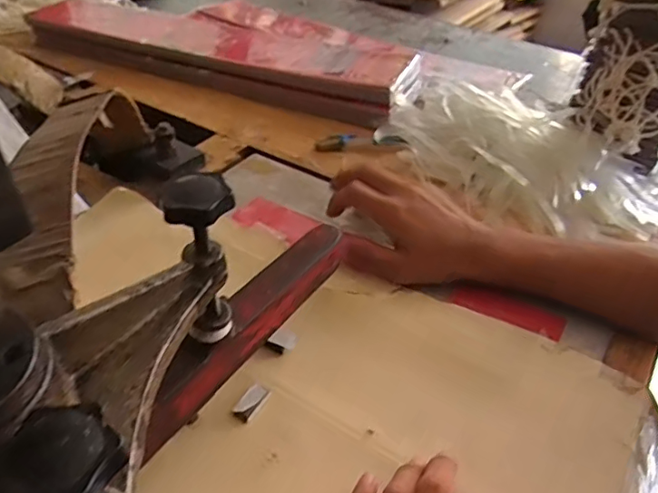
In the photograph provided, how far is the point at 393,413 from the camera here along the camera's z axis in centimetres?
37.5

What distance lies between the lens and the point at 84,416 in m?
0.175

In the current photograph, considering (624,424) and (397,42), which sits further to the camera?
(397,42)

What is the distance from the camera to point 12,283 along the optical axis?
319 mm

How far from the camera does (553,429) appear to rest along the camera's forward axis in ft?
1.210

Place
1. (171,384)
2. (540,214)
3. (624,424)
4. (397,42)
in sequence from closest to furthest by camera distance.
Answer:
(171,384)
(624,424)
(540,214)
(397,42)

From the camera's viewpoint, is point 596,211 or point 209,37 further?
point 209,37

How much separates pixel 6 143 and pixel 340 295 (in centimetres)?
37.1

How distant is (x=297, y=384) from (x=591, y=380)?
210 millimetres

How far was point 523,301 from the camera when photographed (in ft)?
1.474

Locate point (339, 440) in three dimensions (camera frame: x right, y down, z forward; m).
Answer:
(0.007, 0.123, 0.361)

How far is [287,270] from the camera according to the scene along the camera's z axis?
390 millimetres

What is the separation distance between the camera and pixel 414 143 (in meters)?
0.618

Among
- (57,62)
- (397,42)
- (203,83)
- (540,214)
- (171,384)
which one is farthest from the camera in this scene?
(397,42)

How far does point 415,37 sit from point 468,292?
2.316 ft

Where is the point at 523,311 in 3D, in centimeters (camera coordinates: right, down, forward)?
(15.3, 5.1, 44.3)

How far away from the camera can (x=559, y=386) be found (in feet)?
1.301

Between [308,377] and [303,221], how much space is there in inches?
7.43

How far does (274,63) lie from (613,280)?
53.0cm

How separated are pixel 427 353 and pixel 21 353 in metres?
0.279

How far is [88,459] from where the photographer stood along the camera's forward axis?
0.164 meters

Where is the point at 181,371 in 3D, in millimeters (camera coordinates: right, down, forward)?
(-82, 69, 321)

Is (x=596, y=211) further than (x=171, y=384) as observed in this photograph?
Yes
